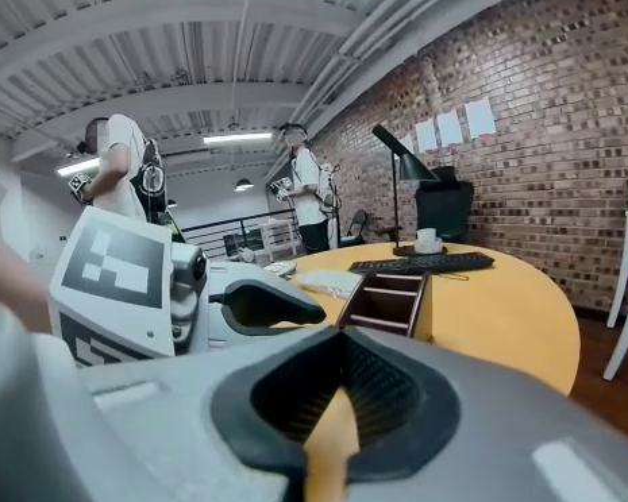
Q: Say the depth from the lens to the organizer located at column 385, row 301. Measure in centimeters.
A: It's 28.9 cm away.
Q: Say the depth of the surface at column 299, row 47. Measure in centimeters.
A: It's 182.1 cm away.
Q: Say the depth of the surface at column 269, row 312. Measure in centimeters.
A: It's 20.4 cm away.
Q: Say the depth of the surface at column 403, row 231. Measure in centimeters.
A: It's 226.7 cm away.
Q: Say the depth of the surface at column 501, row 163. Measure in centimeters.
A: It's 105.4 cm away.
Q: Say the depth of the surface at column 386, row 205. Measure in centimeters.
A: It's 239.6 cm away.
